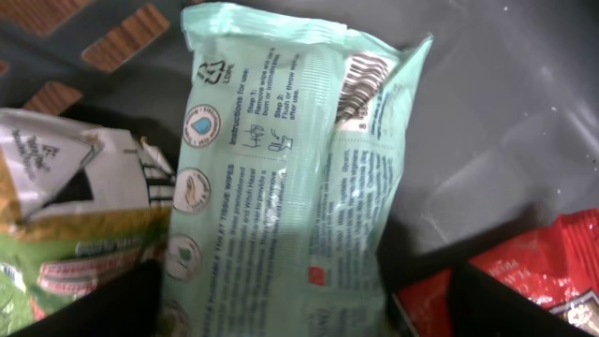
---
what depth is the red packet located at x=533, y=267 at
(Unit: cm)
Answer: 9.1 cm.
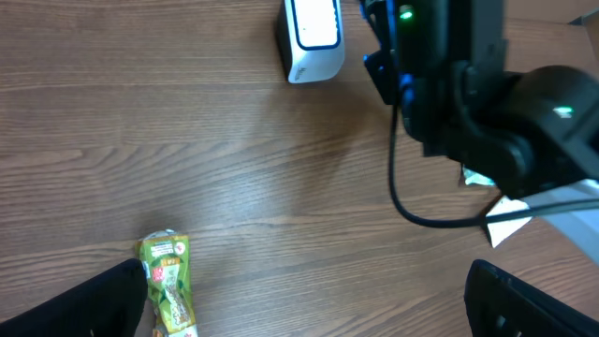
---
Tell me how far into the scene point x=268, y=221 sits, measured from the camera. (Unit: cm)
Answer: 44.5 cm.
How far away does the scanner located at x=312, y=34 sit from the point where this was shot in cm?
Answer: 44.9 cm.
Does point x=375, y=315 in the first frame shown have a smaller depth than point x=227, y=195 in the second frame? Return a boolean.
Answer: True
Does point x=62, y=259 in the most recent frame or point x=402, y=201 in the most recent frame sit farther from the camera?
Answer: Point x=402, y=201 in the most recent frame.
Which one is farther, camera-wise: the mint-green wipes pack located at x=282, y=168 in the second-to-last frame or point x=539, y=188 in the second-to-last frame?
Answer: Point x=539, y=188 in the second-to-last frame.
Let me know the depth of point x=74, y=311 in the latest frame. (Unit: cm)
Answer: 6.6 cm.
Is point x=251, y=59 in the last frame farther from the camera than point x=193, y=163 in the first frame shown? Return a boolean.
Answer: True
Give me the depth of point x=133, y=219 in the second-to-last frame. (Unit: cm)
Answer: 8.3 cm.
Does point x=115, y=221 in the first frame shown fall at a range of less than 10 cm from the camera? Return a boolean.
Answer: True
